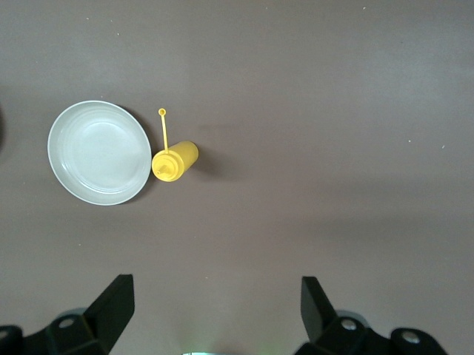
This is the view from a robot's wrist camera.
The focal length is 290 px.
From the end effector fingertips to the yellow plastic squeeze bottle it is 26.5 centimeters.
